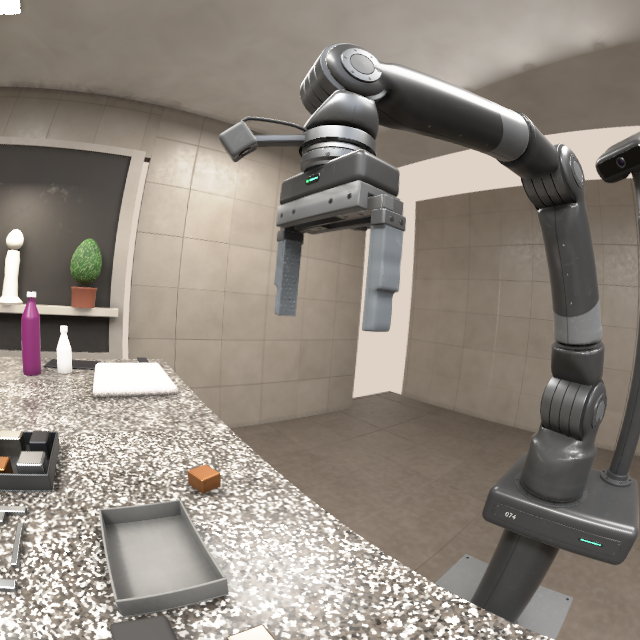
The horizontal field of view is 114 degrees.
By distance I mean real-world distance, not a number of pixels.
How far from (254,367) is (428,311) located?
235.5 cm

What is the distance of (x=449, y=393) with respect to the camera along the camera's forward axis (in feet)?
11.967

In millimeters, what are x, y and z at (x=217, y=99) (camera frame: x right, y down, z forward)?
(-797, -1715, 1995)

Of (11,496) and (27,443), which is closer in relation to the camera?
(11,496)

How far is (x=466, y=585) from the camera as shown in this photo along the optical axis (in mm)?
703

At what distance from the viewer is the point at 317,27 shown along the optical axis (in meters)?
1.252

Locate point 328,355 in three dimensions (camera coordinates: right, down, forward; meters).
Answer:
(0.088, 0.367, 3.297)

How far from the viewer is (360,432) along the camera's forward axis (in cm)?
284.8

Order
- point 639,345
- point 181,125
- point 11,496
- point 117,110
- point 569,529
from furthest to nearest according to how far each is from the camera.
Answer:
point 181,125 > point 117,110 > point 639,345 > point 569,529 > point 11,496

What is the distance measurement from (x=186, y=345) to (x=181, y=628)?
2406 millimetres

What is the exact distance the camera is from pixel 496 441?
259.6 centimetres

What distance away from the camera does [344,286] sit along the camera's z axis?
335.3 centimetres

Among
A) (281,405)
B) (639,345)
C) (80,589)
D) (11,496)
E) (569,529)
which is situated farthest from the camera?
(281,405)

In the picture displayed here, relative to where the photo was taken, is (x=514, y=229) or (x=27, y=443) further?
(x=514, y=229)

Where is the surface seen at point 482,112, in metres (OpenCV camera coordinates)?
(0.188, -0.240, 0.284)

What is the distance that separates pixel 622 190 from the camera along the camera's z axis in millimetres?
1974

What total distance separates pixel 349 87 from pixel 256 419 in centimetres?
290.0

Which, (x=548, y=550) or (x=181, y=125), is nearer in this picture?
(x=548, y=550)

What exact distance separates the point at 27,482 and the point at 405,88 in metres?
0.662

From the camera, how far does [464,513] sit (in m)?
1.526

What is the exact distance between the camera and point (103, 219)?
177.6 cm

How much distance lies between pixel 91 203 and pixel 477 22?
2590 mm

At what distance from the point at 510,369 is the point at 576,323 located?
3.151m
